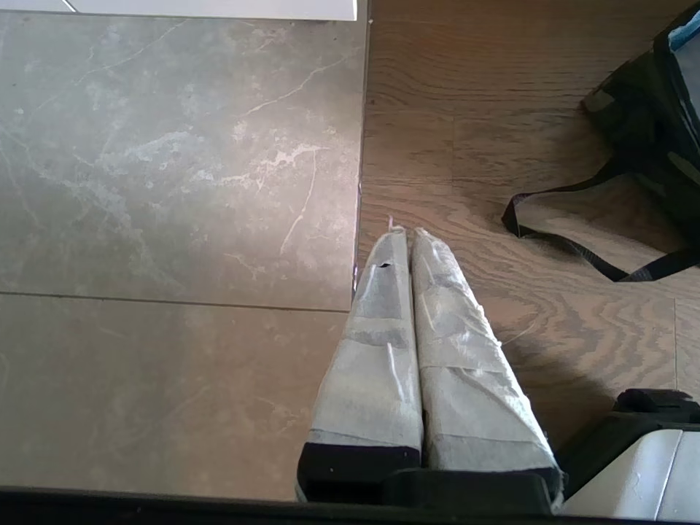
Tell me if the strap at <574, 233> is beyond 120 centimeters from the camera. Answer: nope
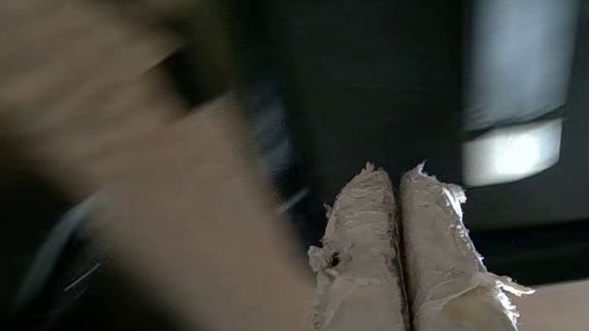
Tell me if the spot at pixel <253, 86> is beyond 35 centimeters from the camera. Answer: nope
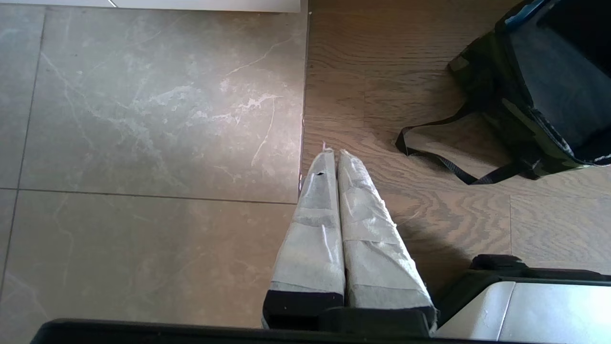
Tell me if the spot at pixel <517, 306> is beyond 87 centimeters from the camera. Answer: nope
